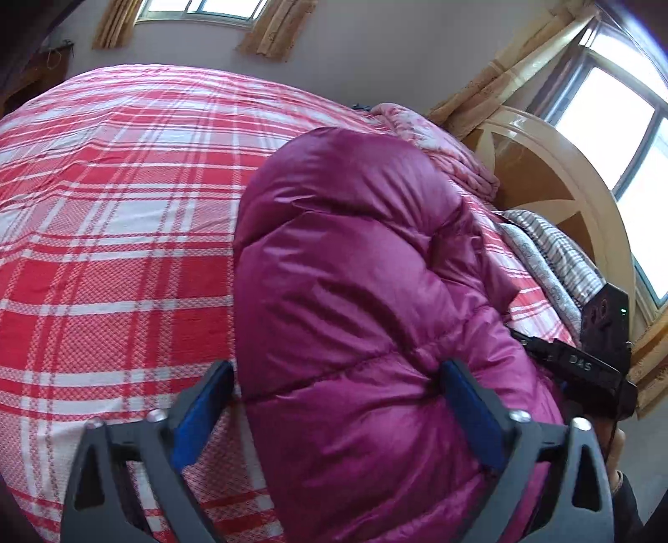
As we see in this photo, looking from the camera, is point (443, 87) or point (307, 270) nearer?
point (307, 270)

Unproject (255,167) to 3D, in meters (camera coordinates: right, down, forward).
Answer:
(-0.091, -0.136, 0.258)

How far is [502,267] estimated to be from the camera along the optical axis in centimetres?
45.0

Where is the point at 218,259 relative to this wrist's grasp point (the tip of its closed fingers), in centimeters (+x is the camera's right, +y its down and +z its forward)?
(-7.9, -5.4, 2.9)

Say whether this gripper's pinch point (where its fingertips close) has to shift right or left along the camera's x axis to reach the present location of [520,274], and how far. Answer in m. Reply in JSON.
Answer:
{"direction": "right", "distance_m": 0.442}

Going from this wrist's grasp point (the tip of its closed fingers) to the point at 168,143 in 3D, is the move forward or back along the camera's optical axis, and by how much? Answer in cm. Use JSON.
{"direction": "forward", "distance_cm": 9.1}

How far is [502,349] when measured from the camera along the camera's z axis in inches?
4.35

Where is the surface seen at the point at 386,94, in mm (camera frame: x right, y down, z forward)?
(412, -1588, 1654)

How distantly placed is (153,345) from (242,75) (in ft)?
3.872

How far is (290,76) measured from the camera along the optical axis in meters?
1.383

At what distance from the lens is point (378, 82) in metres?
1.551

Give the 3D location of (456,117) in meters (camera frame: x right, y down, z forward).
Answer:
(0.668, -0.949, 1.092)

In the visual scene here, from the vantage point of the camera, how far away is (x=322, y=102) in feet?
2.770

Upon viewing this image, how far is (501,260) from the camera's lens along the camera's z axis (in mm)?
475

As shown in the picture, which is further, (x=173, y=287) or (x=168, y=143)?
(x=168, y=143)

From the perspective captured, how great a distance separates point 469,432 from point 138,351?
0.505 feet

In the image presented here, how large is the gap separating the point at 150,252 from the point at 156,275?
2.1 centimetres

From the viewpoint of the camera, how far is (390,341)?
3.80 inches

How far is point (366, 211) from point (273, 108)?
549mm

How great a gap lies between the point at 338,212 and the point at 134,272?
0.127m

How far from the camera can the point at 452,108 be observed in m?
1.067

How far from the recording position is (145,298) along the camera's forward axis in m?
0.117

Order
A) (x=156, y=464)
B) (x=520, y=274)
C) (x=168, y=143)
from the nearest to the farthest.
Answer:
(x=156, y=464) → (x=168, y=143) → (x=520, y=274)

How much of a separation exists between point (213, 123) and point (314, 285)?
36.6 cm

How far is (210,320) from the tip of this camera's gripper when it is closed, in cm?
7.3

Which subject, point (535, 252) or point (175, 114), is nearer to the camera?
point (175, 114)

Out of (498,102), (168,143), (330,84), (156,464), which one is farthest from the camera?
(330,84)
